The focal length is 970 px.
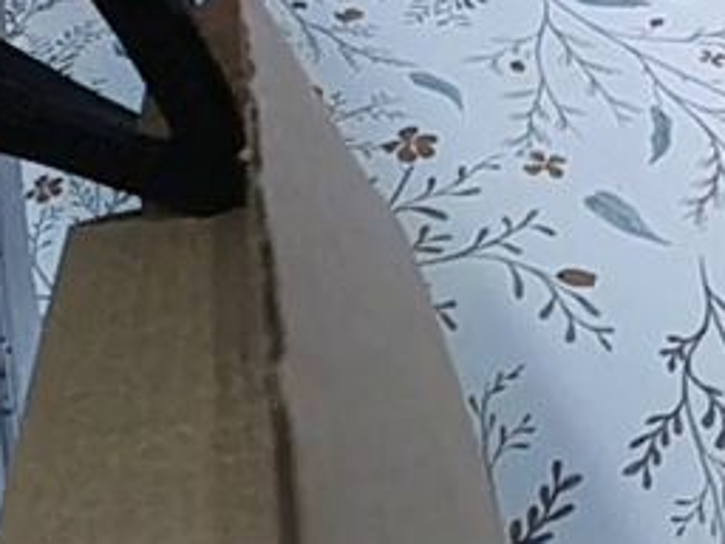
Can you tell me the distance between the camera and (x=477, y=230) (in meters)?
0.294

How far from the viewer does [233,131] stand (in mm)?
155

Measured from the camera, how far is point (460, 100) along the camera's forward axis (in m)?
0.347

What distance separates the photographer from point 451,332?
0.265 meters

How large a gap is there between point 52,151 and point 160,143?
18 millimetres

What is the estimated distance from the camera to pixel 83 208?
1.038 feet

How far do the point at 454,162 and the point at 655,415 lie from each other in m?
0.117

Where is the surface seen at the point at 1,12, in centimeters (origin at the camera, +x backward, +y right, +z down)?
(-42.9, -17.1, -12.5)

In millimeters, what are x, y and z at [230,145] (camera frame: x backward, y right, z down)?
(-156, -21, -21)

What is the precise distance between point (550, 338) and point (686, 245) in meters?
0.060

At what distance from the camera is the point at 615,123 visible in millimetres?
331

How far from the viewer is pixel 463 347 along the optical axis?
0.262m

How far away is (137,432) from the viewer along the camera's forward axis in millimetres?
111

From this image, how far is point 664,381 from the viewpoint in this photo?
0.247 meters

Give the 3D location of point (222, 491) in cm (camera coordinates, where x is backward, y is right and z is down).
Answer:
(-9.9, -1.5, 2.3)

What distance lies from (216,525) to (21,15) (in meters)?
0.395

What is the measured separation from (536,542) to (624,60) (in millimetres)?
215
